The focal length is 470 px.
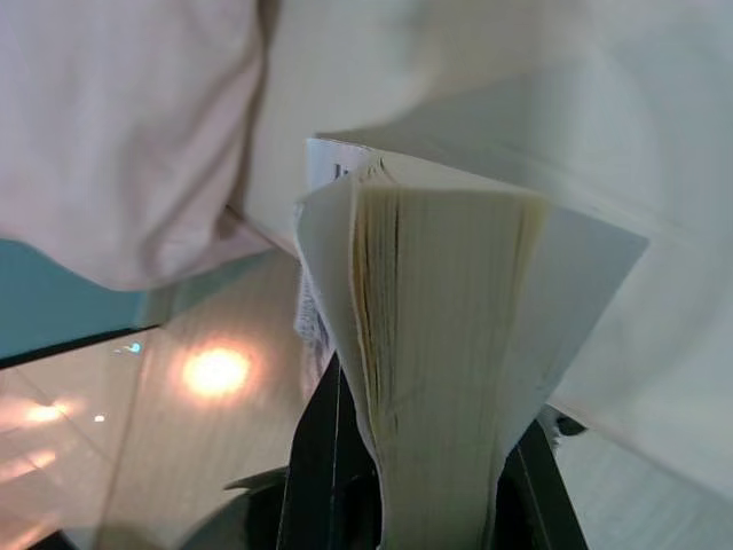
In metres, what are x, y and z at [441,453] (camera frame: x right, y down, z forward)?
(0.010, 0.024, 0.061)

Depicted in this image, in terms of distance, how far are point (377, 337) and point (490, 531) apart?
0.033 meters

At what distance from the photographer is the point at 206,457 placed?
3.171ft

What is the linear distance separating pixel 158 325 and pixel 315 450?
1054 mm

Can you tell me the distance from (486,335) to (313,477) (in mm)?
31

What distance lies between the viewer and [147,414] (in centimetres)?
103.2

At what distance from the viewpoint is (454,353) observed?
6.0 centimetres

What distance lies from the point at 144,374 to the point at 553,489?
3.673 feet

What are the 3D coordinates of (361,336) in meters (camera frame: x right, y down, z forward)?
(-0.001, 0.009, 0.061)

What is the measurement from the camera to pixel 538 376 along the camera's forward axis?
2.54 inches

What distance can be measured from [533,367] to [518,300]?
0.034 ft

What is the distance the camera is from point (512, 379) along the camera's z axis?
0.205ft

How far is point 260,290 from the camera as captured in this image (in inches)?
35.49

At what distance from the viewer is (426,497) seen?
0.062 m

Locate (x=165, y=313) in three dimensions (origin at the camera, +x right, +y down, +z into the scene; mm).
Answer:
(-440, 94, 1005)

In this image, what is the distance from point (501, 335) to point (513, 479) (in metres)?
0.022

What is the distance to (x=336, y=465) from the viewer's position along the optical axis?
66 mm

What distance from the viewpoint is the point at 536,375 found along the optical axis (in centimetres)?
6.4
